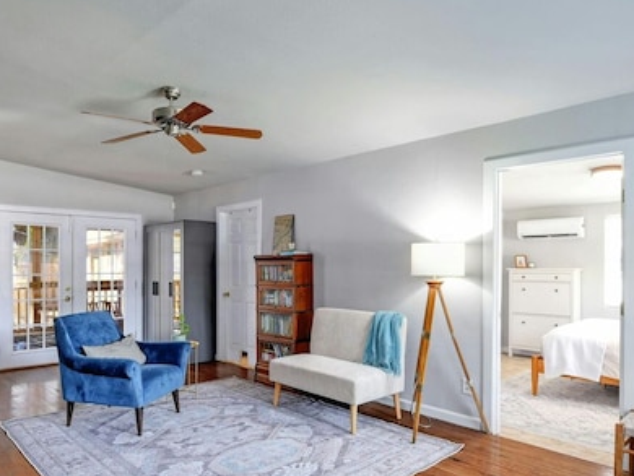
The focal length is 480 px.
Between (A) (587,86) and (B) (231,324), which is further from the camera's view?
(B) (231,324)

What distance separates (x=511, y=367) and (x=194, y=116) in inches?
207

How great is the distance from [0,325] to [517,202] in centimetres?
709

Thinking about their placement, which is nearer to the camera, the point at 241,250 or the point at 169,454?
the point at 169,454

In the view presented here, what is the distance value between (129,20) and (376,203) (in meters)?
2.79

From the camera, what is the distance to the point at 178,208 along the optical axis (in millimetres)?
7388

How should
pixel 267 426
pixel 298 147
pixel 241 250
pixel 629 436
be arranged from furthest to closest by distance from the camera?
pixel 241 250
pixel 298 147
pixel 267 426
pixel 629 436

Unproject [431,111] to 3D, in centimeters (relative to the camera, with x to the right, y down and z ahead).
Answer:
(83, -92, 366)

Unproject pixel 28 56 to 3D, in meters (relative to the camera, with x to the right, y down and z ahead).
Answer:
(-1.78, -1.11, 2.89)

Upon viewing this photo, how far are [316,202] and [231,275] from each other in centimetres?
182

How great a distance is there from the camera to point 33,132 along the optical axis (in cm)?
451

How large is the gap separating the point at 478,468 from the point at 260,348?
2.77 metres

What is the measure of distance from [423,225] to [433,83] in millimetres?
1427

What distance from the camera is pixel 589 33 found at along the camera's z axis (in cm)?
253

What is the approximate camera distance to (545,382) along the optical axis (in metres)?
5.47

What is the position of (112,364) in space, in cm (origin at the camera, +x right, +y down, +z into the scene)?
(-158, 98, 349)

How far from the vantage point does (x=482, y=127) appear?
3.94m

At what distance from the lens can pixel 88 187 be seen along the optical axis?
21.2 feet

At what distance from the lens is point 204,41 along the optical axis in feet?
8.77

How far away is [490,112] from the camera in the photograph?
365 cm

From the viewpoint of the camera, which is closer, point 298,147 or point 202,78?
point 202,78

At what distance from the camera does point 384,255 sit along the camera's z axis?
456cm

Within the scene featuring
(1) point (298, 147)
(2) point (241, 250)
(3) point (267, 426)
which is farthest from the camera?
(2) point (241, 250)
